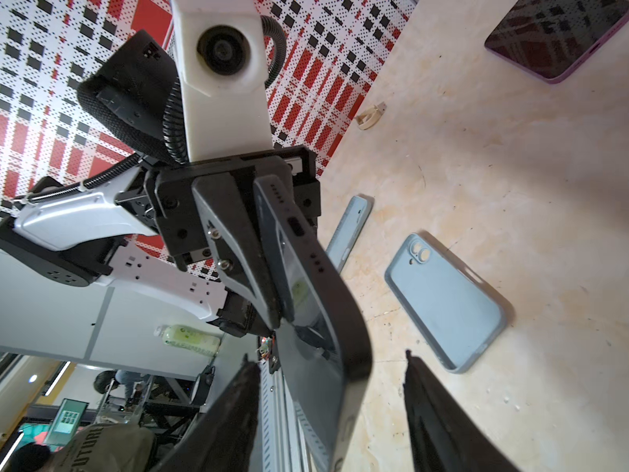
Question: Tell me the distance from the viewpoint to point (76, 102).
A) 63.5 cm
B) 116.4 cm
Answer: A)

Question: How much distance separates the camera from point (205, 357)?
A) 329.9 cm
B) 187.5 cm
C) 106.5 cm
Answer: C)

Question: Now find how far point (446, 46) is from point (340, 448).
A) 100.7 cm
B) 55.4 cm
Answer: B)

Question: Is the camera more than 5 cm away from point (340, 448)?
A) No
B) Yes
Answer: B)

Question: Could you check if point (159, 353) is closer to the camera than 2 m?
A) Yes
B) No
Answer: A)

